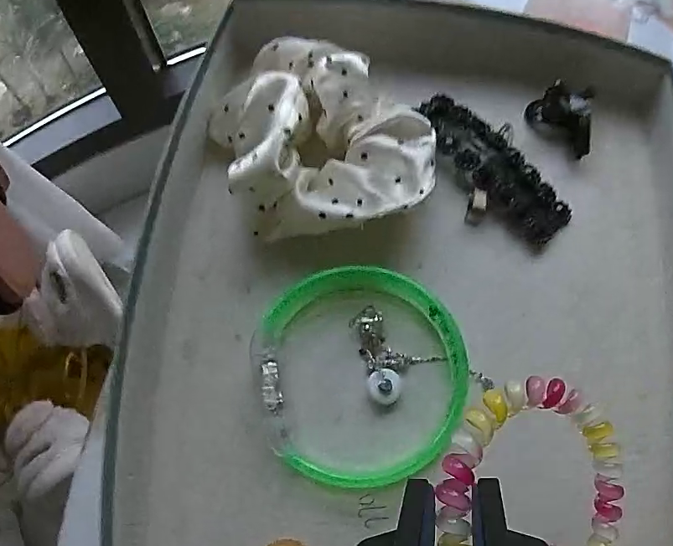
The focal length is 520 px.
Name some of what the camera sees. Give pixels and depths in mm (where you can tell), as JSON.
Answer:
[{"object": "polka-dot scrunchie", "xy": [323, 150], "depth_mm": 198}, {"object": "black lace clip", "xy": [499, 171]}, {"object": "pink-yellow coil hair tie", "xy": [533, 460]}, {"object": "green bangle", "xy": [365, 376]}]

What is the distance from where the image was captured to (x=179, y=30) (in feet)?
4.371

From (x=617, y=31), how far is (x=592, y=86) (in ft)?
0.249

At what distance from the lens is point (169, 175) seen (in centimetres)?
19.0

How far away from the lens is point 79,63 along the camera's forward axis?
4.086 feet

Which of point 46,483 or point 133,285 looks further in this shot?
point 46,483

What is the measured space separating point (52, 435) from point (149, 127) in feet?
1.587

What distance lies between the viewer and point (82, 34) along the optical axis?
57.2 cm

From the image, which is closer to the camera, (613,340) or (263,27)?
(613,340)

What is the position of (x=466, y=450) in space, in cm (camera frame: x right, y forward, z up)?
(3.2, 12.1, -4.4)

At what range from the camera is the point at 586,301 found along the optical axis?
0.630ft

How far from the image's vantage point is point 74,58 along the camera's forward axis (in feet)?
4.126

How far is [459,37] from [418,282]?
0.398 ft

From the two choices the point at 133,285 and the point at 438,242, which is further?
the point at 438,242

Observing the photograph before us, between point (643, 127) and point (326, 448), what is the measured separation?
214 mm

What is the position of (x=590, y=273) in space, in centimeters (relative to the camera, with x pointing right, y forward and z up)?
(10.4, 19.6, 0.2)

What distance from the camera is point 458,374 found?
0.176 metres

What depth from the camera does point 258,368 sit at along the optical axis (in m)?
0.189
